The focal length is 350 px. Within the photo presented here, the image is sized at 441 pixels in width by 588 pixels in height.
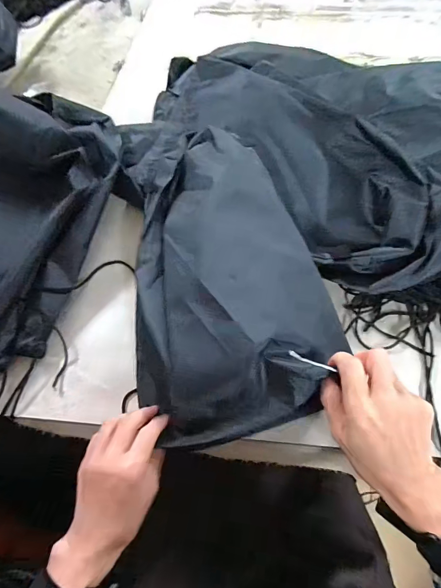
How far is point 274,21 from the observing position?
886 millimetres

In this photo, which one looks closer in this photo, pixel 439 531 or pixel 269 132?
pixel 439 531

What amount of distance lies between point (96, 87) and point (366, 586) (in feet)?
3.395

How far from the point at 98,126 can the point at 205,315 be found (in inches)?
15.95

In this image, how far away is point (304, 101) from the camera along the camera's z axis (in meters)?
0.567

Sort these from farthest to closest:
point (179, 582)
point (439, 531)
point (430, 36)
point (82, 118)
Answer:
1. point (430, 36)
2. point (82, 118)
3. point (179, 582)
4. point (439, 531)

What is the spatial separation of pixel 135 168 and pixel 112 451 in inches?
16.84

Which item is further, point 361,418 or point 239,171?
point 239,171

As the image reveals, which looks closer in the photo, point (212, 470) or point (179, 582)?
point (179, 582)

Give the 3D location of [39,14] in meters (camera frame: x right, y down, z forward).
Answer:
(-0.445, -0.685, 0.965)

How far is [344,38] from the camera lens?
2.732 ft

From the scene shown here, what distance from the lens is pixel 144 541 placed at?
0.433m

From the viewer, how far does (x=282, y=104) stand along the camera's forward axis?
56.9 centimetres

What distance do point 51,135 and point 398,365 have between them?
1.751 feet

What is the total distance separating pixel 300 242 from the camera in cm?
39.5

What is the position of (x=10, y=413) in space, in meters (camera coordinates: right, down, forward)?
(-0.247, 0.143, 0.411)

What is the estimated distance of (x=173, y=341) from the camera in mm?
379

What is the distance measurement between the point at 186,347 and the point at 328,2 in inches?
39.46

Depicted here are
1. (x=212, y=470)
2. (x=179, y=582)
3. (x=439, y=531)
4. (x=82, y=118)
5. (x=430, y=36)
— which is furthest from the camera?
(x=430, y=36)

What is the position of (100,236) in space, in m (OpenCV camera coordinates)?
(-0.176, -0.082, 0.537)

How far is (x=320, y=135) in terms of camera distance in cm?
54.5

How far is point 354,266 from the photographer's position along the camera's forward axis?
44.2 centimetres

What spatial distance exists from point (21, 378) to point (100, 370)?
0.311 feet
